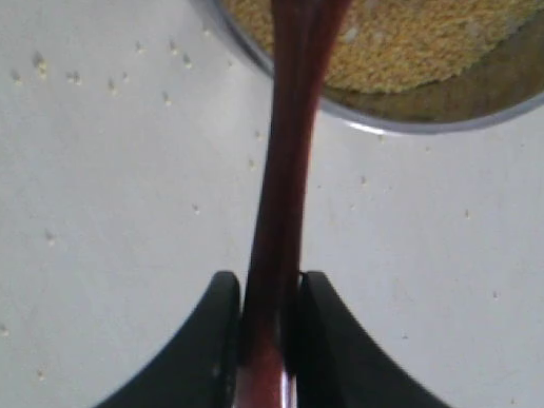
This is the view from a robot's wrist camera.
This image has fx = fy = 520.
the spot at (294, 355) depth (from camera):
10.8 centimeters
depth at the spot at (204, 178):
17.4 centimeters
depth of the spot at (159, 249):
17.7 centimeters
the spot at (168, 14) observed depth:
15.2 centimeters
farther from viewpoint the spot at (39, 38) vs the spot at (316, 188):
the spot at (316, 188)
estimated depth of the spot at (535, 155):
22.0 centimeters
